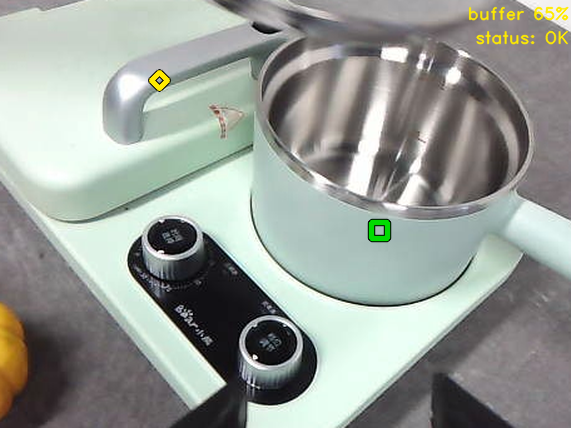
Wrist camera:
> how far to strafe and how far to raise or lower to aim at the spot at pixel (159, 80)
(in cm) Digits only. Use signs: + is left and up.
10.1, 5.1
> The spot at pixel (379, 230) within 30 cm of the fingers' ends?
Yes.
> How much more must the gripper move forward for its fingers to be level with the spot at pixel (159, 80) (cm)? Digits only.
22.9
